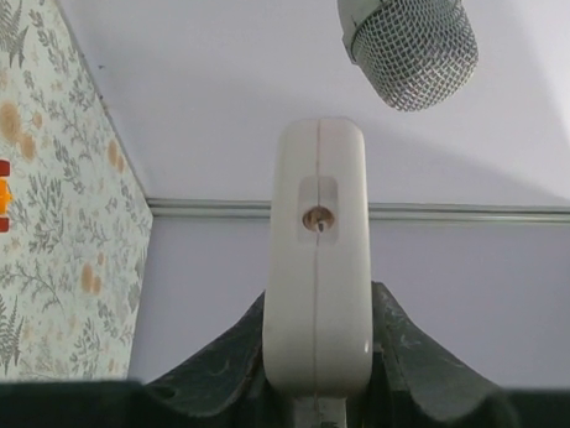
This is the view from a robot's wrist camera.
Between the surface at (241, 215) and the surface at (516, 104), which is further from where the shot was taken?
The surface at (241, 215)
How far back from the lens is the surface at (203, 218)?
Approx. 42.9 inches
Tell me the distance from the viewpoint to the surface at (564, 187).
Approx. 39.4 inches
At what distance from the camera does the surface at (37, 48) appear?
Approx. 23.6 inches
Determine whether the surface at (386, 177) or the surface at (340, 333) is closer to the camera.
The surface at (340, 333)
